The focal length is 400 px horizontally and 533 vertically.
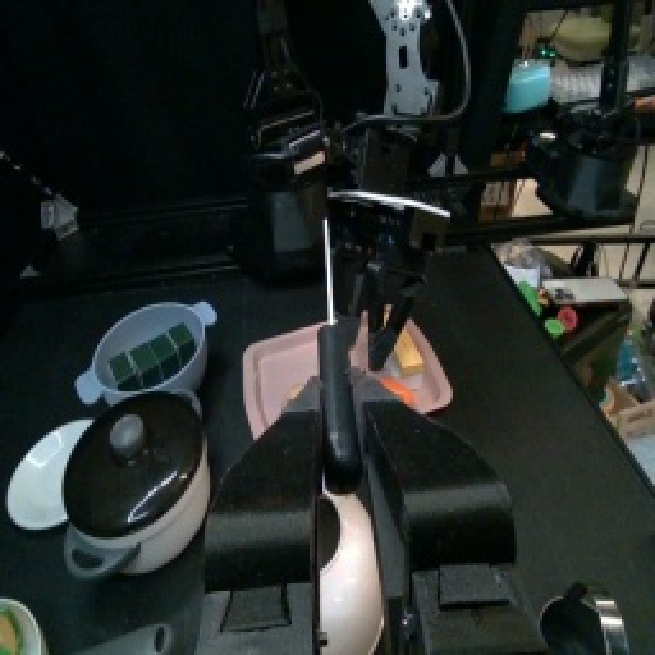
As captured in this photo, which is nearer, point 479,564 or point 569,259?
point 479,564

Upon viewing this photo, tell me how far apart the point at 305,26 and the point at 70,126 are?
1.512 feet

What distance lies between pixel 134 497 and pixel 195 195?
58.8 centimetres

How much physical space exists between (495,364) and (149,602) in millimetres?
438

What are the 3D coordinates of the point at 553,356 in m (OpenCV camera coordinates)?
(0.299, 0.026, 0.529)

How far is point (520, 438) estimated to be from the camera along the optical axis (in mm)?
449

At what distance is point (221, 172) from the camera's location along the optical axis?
79.7cm

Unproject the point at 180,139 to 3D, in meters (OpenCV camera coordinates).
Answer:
(-0.284, -0.275, 0.764)

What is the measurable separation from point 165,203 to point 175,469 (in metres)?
0.58

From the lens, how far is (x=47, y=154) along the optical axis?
766 mm

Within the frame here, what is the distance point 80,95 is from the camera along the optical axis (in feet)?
2.37

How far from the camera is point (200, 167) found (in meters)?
0.79

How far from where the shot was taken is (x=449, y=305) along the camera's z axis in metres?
0.60

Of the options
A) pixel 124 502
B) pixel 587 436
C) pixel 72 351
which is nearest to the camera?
pixel 124 502

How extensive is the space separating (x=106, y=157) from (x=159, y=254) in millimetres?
210

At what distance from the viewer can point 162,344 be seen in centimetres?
48.4

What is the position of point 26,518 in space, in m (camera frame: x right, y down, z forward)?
(-0.305, 0.142, 0.401)

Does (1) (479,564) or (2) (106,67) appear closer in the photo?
(1) (479,564)

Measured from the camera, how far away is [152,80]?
2.345ft

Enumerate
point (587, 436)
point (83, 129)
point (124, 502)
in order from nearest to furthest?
point (124, 502) < point (587, 436) < point (83, 129)

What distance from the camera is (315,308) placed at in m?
0.61

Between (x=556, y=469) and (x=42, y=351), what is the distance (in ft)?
2.25
